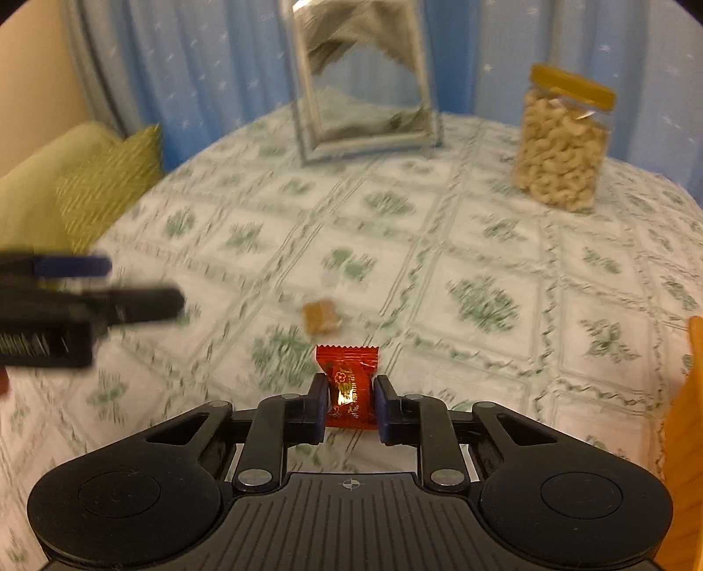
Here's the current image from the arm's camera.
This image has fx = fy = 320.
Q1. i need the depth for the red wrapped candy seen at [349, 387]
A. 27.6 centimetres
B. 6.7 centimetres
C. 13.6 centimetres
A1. C.

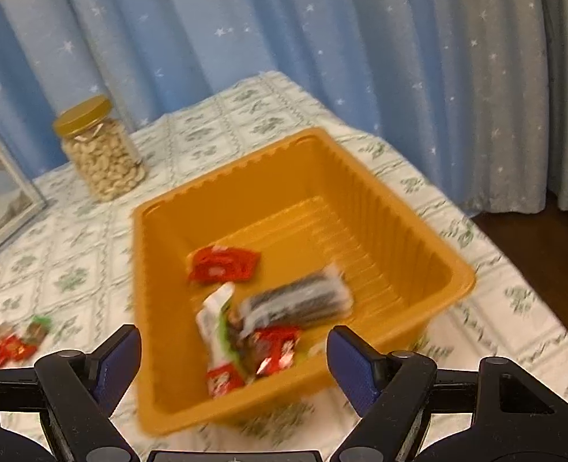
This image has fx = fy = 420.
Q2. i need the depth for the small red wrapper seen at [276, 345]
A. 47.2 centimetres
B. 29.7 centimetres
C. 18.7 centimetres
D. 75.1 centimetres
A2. B.

